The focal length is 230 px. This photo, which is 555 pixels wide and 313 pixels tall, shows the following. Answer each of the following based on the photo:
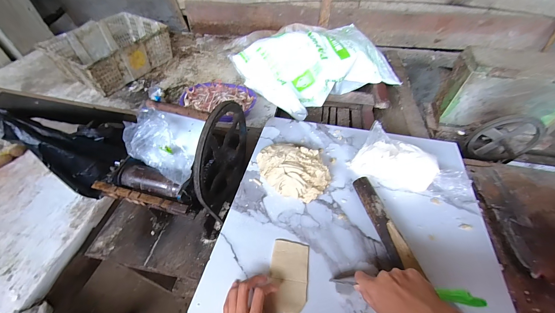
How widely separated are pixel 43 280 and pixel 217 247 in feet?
1.865

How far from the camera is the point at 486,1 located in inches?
48.19

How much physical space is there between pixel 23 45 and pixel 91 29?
407mm

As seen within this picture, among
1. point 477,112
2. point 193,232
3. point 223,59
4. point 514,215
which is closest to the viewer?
point 514,215

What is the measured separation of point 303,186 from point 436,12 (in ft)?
4.790

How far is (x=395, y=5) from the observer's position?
129.8 centimetres

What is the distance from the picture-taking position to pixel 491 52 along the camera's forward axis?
761 mm

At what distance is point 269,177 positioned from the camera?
500 mm

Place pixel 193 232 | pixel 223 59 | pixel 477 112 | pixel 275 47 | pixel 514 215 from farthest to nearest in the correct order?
pixel 223 59 → pixel 275 47 → pixel 477 112 → pixel 193 232 → pixel 514 215

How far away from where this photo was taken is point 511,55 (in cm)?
74.0

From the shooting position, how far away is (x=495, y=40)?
132.0cm

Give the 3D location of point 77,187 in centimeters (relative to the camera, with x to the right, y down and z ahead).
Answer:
(-62.8, 9.8, 73.2)

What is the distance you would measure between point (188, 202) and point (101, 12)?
69.25 inches

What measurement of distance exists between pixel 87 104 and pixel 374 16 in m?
1.547

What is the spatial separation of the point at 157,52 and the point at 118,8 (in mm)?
637

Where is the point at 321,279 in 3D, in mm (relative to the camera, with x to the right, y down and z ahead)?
(75, 207, 394)

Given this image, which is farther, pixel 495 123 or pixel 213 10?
pixel 213 10

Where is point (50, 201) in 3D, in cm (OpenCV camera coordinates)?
(-73.7, 14.7, 76.0)

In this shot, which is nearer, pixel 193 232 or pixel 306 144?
pixel 306 144

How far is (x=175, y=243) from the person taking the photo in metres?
0.663

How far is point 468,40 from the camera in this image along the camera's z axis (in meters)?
1.301

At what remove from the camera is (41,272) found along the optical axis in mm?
628

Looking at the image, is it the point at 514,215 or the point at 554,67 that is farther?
the point at 554,67
